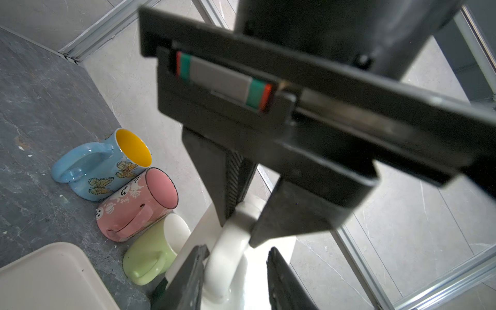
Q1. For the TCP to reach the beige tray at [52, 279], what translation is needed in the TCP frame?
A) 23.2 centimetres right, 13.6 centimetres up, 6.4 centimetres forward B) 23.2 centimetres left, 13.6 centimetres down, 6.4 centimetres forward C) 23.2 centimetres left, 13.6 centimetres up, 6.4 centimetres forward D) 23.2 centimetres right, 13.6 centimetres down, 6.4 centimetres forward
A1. B) 23.2 centimetres left, 13.6 centimetres down, 6.4 centimetres forward

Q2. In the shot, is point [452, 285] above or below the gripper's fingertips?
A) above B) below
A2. B) below

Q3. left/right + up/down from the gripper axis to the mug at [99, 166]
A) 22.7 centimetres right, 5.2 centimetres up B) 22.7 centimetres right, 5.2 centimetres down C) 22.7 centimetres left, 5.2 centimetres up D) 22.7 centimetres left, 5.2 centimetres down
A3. D) 22.7 centimetres left, 5.2 centimetres down

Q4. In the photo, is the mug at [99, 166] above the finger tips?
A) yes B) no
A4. A) yes

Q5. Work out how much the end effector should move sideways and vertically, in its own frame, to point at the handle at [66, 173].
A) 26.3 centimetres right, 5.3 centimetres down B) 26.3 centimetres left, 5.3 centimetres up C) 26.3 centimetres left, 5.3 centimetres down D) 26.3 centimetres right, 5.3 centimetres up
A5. C) 26.3 centimetres left, 5.3 centimetres down

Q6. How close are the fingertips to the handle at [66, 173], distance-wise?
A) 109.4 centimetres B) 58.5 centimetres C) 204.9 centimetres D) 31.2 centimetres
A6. D) 31.2 centimetres

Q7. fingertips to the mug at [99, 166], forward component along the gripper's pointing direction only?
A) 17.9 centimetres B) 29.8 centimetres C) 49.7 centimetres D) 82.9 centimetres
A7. A) 17.9 centimetres

